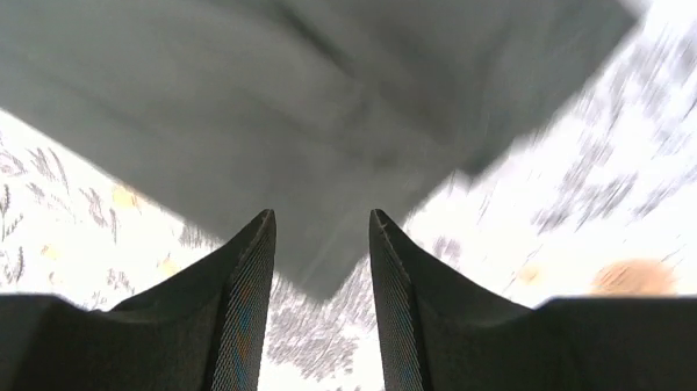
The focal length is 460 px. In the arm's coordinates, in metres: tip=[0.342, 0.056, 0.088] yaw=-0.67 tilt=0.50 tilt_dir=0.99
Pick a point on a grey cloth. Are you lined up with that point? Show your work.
Grey cloth: pixel (306, 48)
Spot straight below the gripper: (331, 145)
Gap right in the image ≈ -0.010 m
Gap up in the image ≈ 0.045 m
Image right, in the arm's axes = (cos(yaw), sin(yaw)) = (cos(-0.67), sin(-0.67)) = (0.784, -0.621)
Image up, in the arm's axes = (-sin(yaw), cos(yaw)) = (0.621, 0.784)
Move = gap right × image right + gap up × image up = -0.010 × (0.784, -0.621) + 0.045 × (0.621, 0.784) = (0.020, 0.041) m
Goal = tip + move = (0.342, 0.056) + (0.020, 0.041) = (0.362, 0.097) m
Distance to move = √(0.020² + 0.041²) = 0.046 m
Lined up (within 0.02 m)? 0.046 ≥ 0.02, so no
